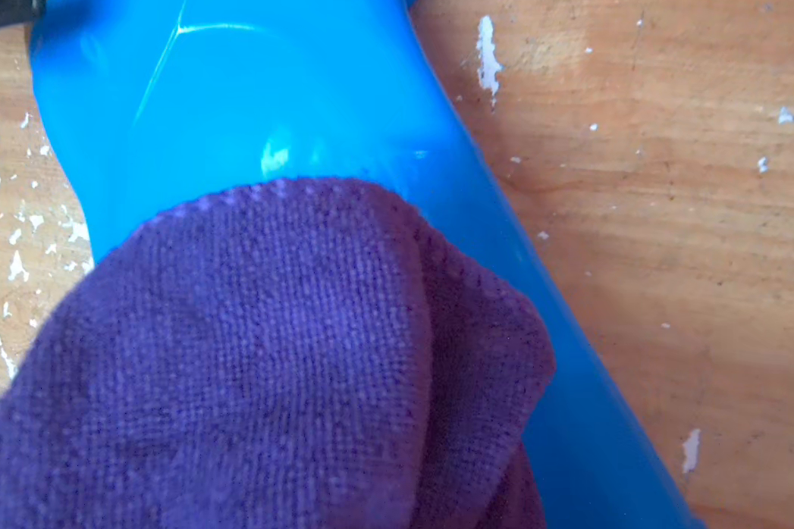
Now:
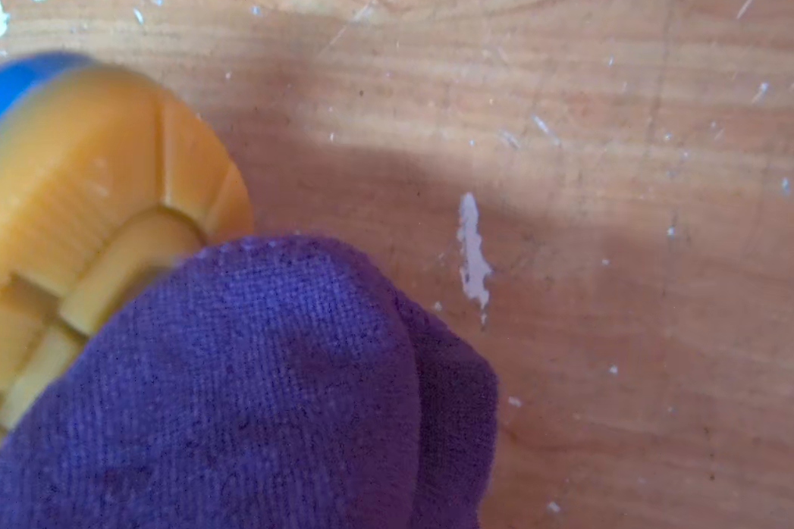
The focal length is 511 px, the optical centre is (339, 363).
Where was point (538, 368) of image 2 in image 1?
[534, 133]
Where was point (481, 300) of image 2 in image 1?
[493, 89]
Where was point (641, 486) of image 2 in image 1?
[613, 211]
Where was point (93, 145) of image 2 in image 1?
out of view
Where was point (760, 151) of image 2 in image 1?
out of view
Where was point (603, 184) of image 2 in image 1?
out of view
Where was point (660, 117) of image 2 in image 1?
out of view
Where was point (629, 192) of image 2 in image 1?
out of view
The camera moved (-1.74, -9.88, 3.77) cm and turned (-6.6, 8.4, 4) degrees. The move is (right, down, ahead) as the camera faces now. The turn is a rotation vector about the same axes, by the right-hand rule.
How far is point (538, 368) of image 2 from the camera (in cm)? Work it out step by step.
Match in image 1: (534, 133)
Lens distortion: small, but non-square pixels can throw off triangulation
Estimated depth: about 13.5 cm
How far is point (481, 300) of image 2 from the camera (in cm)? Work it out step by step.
Match in image 1: (493, 89)
Lens distortion: small, but non-square pixels can throw off triangulation
Estimated depth: about 13.8 cm
